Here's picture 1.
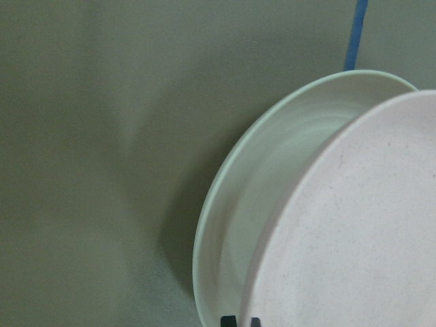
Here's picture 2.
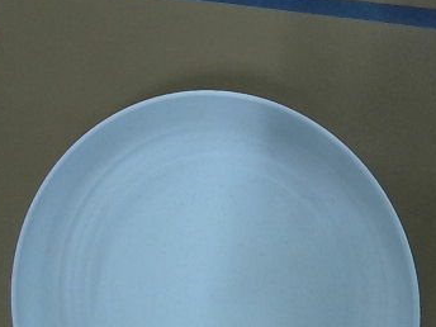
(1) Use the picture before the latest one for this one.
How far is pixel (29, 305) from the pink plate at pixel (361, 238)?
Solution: 7.5 inches
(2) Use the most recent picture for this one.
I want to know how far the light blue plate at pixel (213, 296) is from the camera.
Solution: 13.1 inches
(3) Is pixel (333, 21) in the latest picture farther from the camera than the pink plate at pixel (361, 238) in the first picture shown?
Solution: Yep
